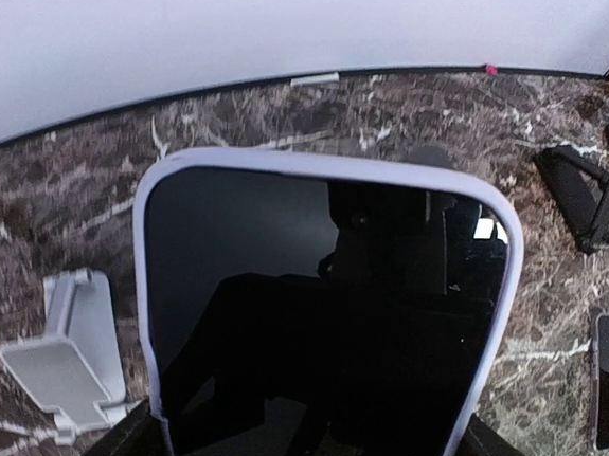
<question>How far is the pale lavender case at column 319, row 308 from me, looking through this camera, in cm?</question>
<answer>About 7.3 cm from the camera.</answer>
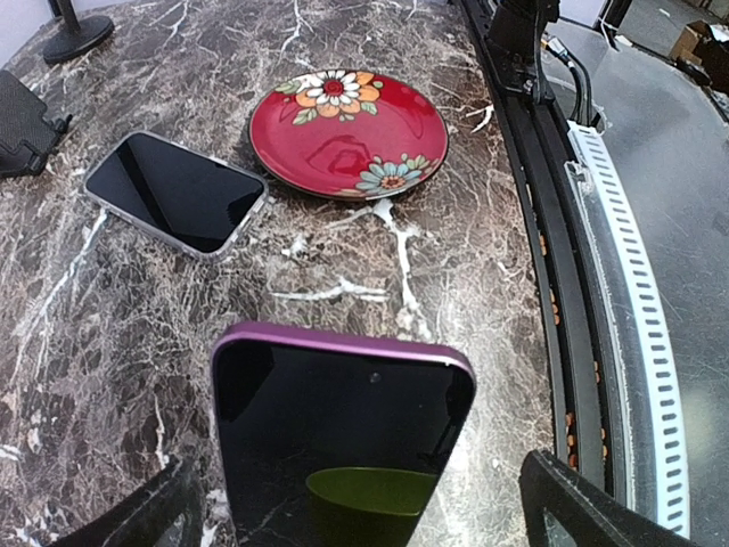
<question>How far is the purple phone at column 342, row 445 from me, looking through this camera, in cm?</question>
<answer>About 10.3 cm from the camera.</answer>
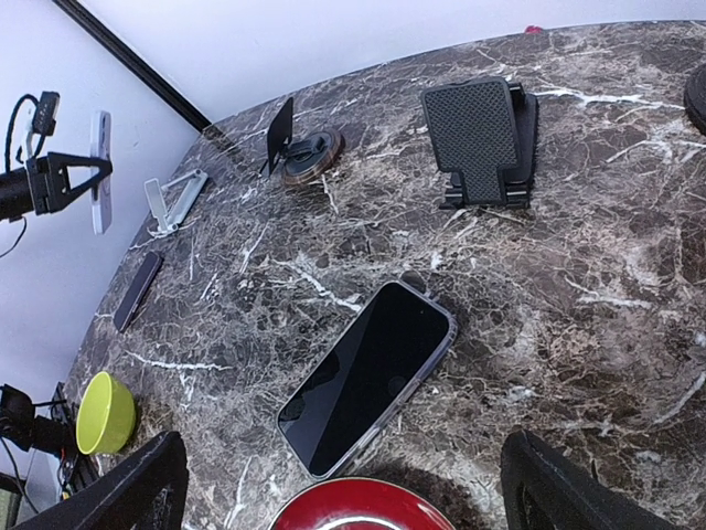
<question>How far is the surface at column 479, row 451 from me, looking through this camera, in cm?</question>
<answer>About 19.5 cm from the camera.</answer>
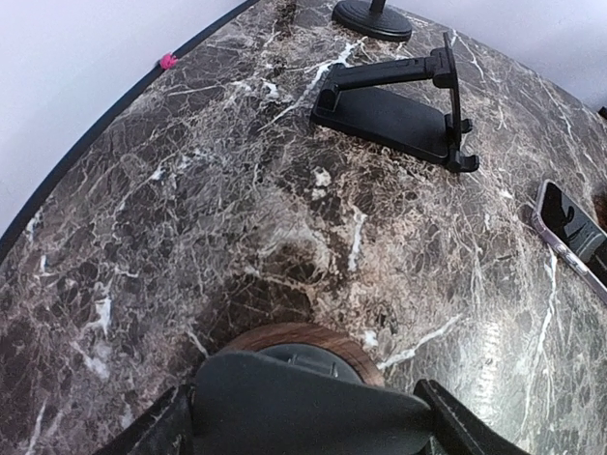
<question>How far is the wooden disc at column 296, row 337 from me, looking through this camera, in cm?</question>
<answer>About 15.4 cm from the camera.</answer>
